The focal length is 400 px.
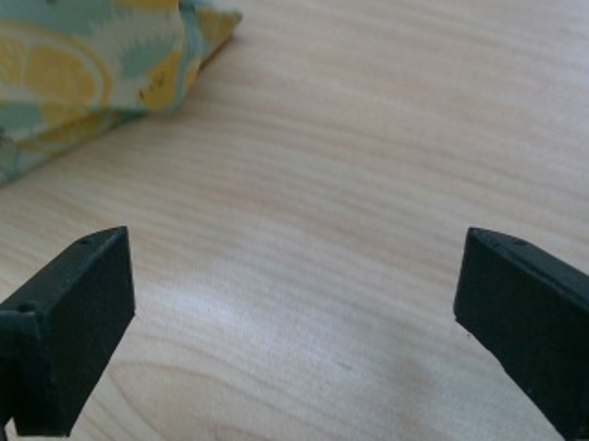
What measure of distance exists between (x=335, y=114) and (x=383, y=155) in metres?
0.029

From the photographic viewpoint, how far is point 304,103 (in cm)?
18.2

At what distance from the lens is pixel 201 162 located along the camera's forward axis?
0.166m

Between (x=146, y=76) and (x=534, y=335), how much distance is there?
155 mm

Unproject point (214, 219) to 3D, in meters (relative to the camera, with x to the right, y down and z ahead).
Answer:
(-0.031, 0.000, 0.153)

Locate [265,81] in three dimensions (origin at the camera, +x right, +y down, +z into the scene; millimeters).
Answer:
(-14, -66, 189)

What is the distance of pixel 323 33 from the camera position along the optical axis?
0.205 meters

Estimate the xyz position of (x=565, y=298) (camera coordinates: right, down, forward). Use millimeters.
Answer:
(46, 13, 72)

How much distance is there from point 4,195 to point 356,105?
0.512 ft

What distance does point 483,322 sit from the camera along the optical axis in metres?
0.093

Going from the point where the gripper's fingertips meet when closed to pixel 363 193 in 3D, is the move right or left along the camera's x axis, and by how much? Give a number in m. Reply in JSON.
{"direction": "right", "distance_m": 0.028}

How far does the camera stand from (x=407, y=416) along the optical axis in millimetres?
121

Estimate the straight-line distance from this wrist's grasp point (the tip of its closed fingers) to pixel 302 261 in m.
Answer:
0.034

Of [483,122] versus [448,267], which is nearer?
[448,267]

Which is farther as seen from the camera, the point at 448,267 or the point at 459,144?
the point at 459,144

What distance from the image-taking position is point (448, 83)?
0.617 ft

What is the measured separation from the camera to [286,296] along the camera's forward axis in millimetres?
139

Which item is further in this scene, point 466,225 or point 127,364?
point 466,225

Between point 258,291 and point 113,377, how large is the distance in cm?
5.5

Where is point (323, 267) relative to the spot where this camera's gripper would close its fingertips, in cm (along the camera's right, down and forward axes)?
(1.1, 1.0, 3.2)

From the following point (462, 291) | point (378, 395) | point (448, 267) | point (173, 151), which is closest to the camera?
point (462, 291)

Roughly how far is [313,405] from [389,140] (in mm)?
108

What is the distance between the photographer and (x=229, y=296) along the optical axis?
138mm

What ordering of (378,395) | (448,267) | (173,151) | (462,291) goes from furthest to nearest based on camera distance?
(173,151) → (448,267) → (378,395) → (462,291)

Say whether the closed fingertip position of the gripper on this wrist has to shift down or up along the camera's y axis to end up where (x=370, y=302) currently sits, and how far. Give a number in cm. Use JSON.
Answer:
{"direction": "down", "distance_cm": 2.1}

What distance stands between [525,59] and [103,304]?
0.685 feet

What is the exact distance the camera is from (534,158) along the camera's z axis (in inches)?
6.59
